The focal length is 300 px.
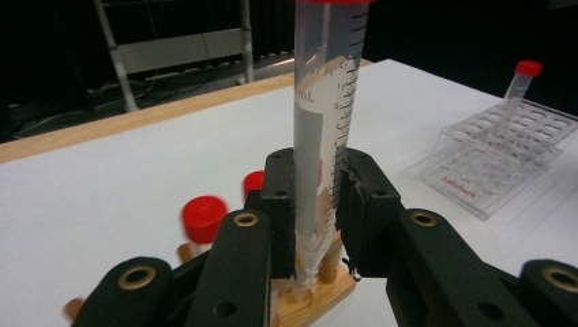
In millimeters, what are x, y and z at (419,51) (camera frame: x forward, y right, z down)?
(1160, 512, -446)

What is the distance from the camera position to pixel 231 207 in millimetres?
311

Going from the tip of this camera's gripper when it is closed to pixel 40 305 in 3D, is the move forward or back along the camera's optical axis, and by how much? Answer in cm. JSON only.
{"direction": "forward", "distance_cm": 11.1}

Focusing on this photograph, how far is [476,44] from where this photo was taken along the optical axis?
95.3 cm

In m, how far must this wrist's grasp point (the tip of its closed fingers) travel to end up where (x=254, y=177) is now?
0.04

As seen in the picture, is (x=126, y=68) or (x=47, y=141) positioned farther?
(x=126, y=68)

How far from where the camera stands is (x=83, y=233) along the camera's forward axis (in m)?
0.28

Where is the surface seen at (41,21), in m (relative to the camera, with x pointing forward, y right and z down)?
(1.258, -1.060, -0.613)

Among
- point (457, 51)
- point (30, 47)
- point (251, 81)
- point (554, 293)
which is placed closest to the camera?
point (554, 293)

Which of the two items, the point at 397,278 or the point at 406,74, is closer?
the point at 397,278

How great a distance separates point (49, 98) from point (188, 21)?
0.92 meters

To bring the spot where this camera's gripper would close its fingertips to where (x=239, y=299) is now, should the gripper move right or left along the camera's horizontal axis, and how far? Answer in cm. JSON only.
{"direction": "left", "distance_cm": 1.8}

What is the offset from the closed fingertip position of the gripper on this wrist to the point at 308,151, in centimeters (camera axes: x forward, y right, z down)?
(-3.6, -0.4, -1.1)

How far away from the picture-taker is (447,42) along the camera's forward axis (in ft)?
3.42

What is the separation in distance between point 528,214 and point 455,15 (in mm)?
925

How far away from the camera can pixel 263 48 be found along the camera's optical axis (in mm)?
2447

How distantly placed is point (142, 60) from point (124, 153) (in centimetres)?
146.5

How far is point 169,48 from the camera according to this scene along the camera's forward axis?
5.440 feet

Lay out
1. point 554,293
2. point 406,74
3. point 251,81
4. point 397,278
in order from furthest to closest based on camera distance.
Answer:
point 251,81 → point 406,74 → point 397,278 → point 554,293

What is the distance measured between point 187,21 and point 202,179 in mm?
1915

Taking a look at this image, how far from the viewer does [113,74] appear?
77.73 inches

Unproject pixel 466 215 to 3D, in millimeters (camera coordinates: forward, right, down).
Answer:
(311, 188, 55)

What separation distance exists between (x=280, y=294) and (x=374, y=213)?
16.7 cm

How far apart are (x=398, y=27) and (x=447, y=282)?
1.37 m

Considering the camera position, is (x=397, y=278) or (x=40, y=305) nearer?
(x=397, y=278)

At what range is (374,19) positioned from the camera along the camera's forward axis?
1.34 metres

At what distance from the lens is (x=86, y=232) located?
0.919 feet
